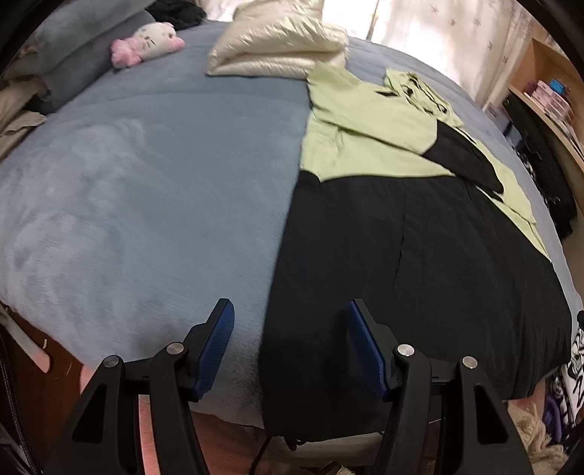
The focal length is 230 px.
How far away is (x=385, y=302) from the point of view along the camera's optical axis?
166 millimetres

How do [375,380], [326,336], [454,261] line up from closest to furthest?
[375,380] < [326,336] < [454,261]

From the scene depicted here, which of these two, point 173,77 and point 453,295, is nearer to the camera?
point 453,295

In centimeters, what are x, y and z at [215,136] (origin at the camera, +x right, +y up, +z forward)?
(-9.3, 12.6, 25.9)

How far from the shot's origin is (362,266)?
18.2 cm

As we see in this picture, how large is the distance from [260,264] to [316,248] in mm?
46

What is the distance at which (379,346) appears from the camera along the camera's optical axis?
0.255 feet

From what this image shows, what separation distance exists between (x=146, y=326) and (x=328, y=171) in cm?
21.7

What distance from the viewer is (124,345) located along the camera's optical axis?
0.113 meters

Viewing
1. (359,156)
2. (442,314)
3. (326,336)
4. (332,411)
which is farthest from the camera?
(359,156)

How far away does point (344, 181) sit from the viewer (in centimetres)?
23.0

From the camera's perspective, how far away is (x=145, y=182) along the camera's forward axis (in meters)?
0.200

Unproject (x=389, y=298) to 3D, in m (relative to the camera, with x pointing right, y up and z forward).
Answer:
(0.077, -0.048, 0.168)

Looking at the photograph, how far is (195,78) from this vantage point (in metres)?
0.368

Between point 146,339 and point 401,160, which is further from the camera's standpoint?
point 401,160

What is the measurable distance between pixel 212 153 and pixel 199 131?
58 mm

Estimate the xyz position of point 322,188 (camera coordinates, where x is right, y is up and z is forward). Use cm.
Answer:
(2.9, 4.7, 22.2)

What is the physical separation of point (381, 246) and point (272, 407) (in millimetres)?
154

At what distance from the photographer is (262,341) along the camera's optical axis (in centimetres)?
13.5

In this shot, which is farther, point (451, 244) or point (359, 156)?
point (359, 156)

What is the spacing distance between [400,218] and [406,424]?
208 millimetres

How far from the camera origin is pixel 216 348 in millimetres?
86

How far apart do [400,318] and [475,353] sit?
0.098 m
